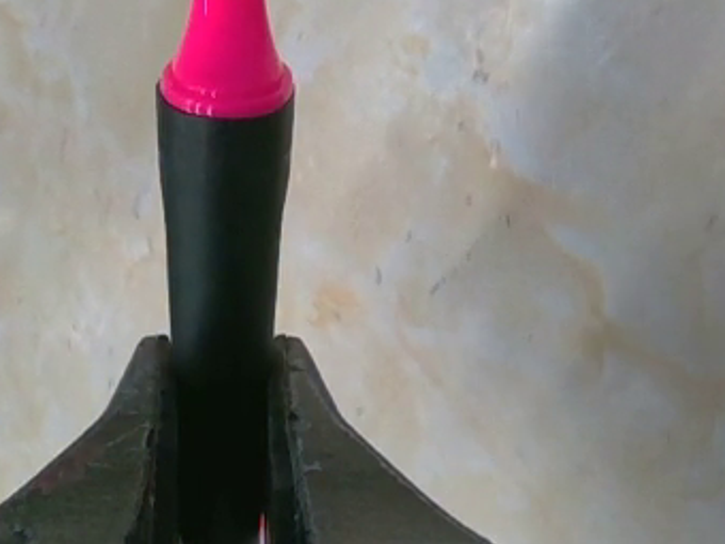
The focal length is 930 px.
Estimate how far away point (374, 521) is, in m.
0.076
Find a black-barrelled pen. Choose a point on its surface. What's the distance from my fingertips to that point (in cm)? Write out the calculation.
Where the fingertips would meet: at (233, 354), depth ≈ 14.9 cm
Black-barrelled pen: at (224, 210), depth ≈ 10.9 cm
Ahead = object depth - fingertip depth = 10.9 - 14.9 = -4.0 cm
Right of the fingertips ≈ 0.0 cm
Down from the fingertips ≈ -2.2 cm
Straight-line distance = √(ahead² + right² + down²) = √((-4.0)² + 0.0² + (-2.2)²) = 4.6 cm
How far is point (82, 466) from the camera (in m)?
0.090
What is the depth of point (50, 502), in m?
0.081
